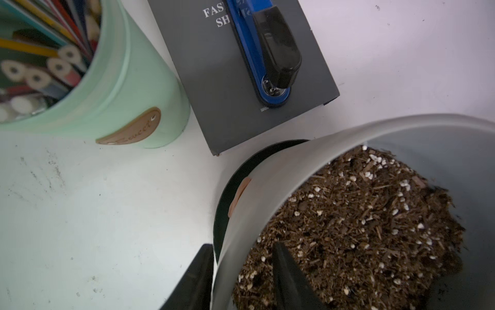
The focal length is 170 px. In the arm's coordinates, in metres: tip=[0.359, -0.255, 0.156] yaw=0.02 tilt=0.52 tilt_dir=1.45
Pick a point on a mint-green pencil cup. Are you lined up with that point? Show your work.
Mint-green pencil cup: at (126, 105)
Where the gripper would land: (236, 197)
Error right in the image ≈ -0.079 m
Error up in the image ≈ 0.084 m
Image right, in the arm's axes = (cos(yaw), sin(yaw)) = (cos(0.02), sin(0.02)) = (1.000, 0.020)
Image up, in the arm's axes = (-sin(yaw), cos(yaw)) = (-0.020, 1.000)
Move = error right * image right + error up * image up = -0.079 * (1.000, 0.020) + 0.084 * (-0.020, 1.000) = (-0.081, 0.082) m
New position = tip + move = (0.359, -0.255) + (-0.081, 0.082) = (0.278, -0.173) m
Length of the move = sqrt((-0.081)^2 + 0.082^2) = 0.115 m
Lined up (within 0.02 m)? 0.115 >= 0.02, so no
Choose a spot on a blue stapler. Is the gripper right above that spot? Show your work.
Blue stapler: at (267, 42)
Where the gripper would land: (236, 197)
Error right in the image ≈ 0.026 m
Error up in the image ≈ 0.145 m
Image right, in the arm's axes = (cos(yaw), sin(yaw)) = (cos(0.02), sin(0.02)) = (1.000, 0.020)
Image up, in the arm's axes = (-sin(yaw), cos(yaw)) = (-0.020, 1.000)
Move = error right * image right + error up * image up = 0.026 * (1.000, 0.020) + 0.145 * (-0.020, 1.000) = (0.023, 0.146) m
New position = tip + move = (0.359, -0.255) + (0.023, 0.146) = (0.382, -0.109) m
Length of the move = sqrt(0.023^2 + 0.146^2) = 0.148 m
Lined up (within 0.02 m)? 0.148 >= 0.02, so no
